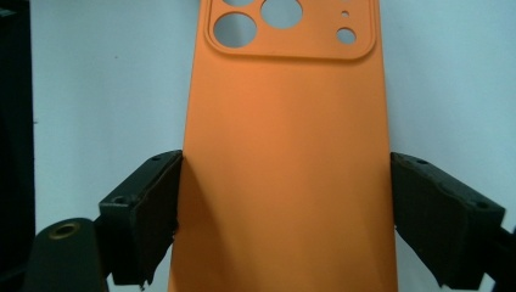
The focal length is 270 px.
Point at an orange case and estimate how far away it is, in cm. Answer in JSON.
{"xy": [285, 230], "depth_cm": 7.8}
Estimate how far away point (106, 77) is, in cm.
18.4
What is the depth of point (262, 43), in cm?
9.2
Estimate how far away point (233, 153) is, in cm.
8.4
